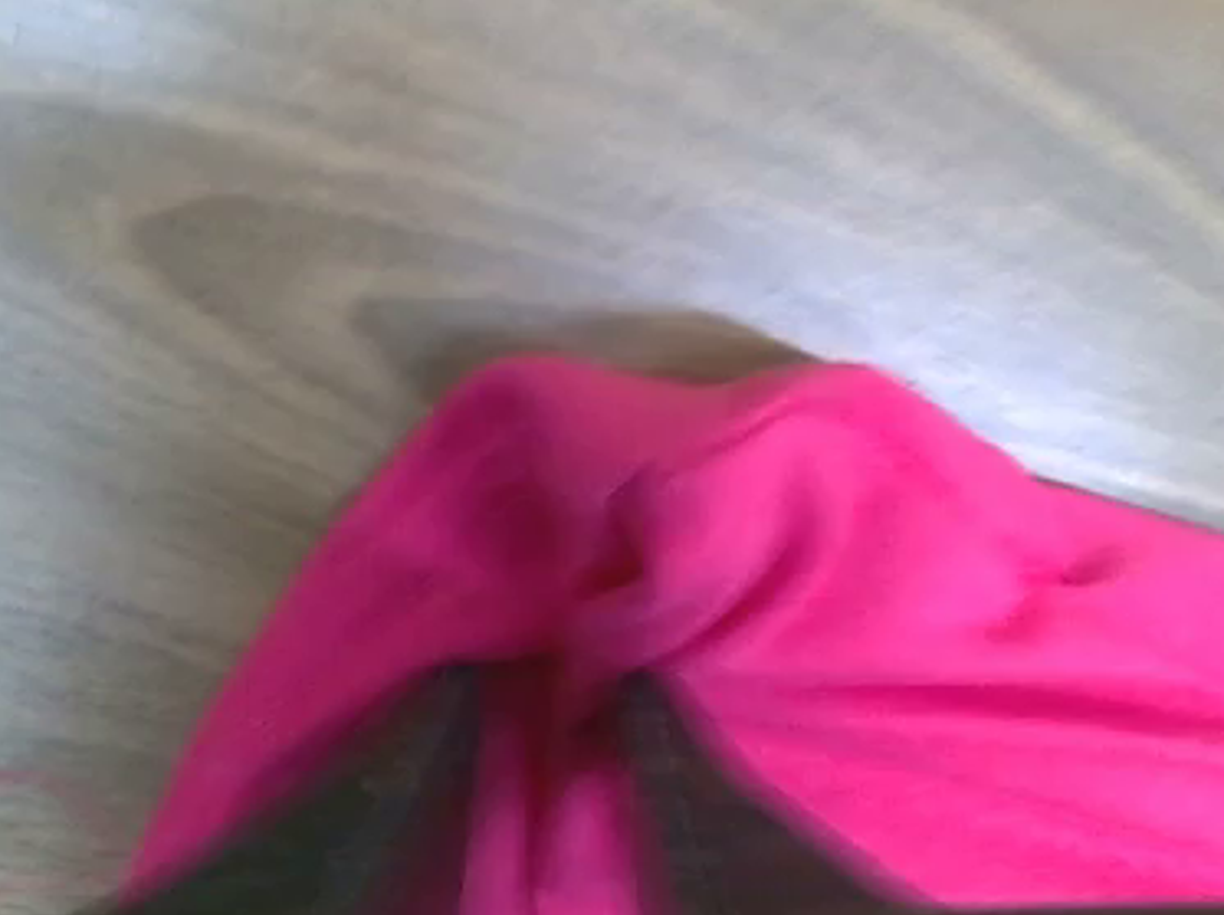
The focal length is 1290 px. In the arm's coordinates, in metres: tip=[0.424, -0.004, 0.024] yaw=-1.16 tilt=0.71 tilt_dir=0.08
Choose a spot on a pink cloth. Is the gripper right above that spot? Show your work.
Pink cloth: pixel (1018, 690)
Going straight down, the gripper lands at: (547, 689)
Error right in the picture ≈ 0.064 m
Error up in the picture ≈ -0.006 m
Picture right, in the arm's axes = (cos(yaw), sin(yaw)) = (cos(-1.16), sin(-1.16)) = (0.399, -0.917)
Picture up, in the arm's axes = (-sin(yaw), cos(yaw)) = (0.917, 0.399)
Move = error right × picture right + error up × picture up = 0.064 × (0.399, -0.917) + (-0.006) × (0.917, 0.399) = (0.020, -0.061) m
Goal = tip + move = (0.424, -0.004) + (0.020, -0.061) = (0.444, -0.065) m
Distance to move = √(0.020² + (-0.061)²) = 0.064 m
Lined up (within 0.02 m)? 0.064 ≥ 0.02, so no
